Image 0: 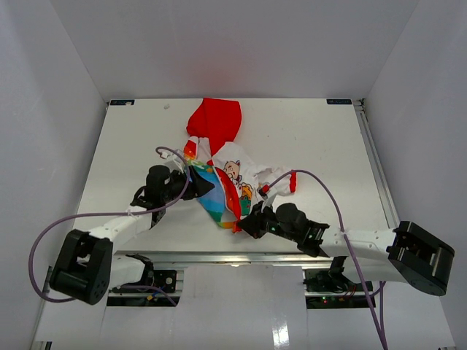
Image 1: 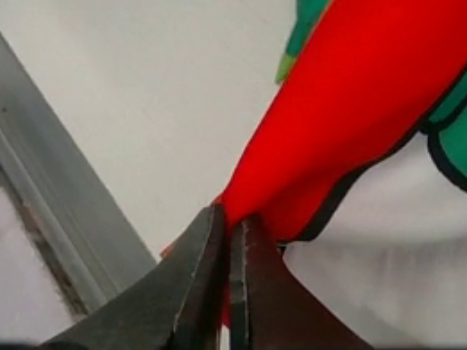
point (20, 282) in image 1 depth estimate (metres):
0.304
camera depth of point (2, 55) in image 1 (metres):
0.352
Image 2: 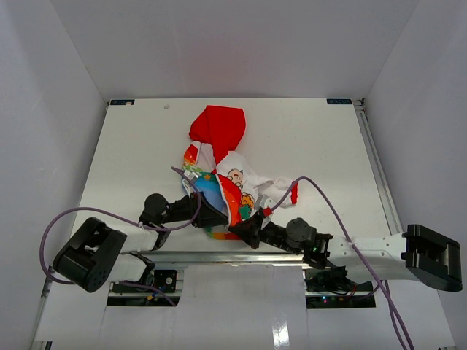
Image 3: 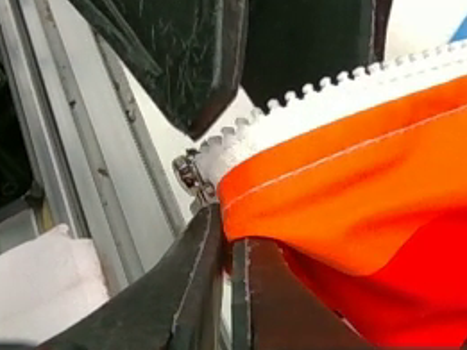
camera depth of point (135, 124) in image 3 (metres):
0.386
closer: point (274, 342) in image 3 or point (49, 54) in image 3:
point (274, 342) in image 3
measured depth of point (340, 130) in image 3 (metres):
0.126
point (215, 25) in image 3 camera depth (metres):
0.124
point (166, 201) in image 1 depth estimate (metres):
0.269
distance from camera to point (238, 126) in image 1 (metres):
0.257
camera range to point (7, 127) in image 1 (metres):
0.336
